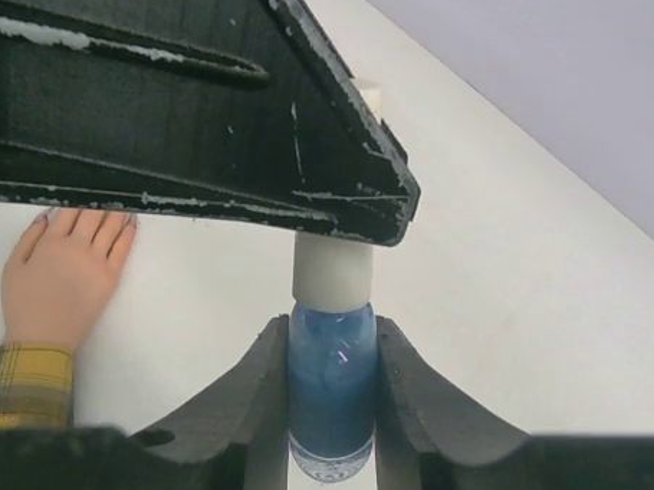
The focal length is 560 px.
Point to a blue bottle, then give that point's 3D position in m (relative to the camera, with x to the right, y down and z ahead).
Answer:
[331, 393], at (0.001, 0.030, 0.114)

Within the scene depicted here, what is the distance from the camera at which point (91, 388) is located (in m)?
0.441

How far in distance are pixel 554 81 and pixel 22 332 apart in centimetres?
63.0

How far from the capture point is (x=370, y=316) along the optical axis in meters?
0.118

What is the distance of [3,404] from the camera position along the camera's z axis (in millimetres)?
374

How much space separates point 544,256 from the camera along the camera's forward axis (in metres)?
0.641

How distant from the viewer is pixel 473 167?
0.684 m

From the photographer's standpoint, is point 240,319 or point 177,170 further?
point 240,319

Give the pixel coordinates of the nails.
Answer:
(52, 214)

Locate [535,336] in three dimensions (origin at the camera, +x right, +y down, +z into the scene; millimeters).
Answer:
(219, 97, 581)

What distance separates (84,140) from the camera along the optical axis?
8.8 centimetres

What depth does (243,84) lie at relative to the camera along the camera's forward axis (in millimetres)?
89

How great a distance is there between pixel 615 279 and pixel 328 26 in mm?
482

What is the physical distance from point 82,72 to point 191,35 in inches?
0.67

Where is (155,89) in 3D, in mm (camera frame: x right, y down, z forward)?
(-26, -24, 87)

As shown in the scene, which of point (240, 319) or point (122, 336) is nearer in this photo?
point (122, 336)

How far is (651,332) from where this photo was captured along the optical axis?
2.054 ft

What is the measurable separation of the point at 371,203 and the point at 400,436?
0.040m

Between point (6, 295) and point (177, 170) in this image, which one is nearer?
point (177, 170)
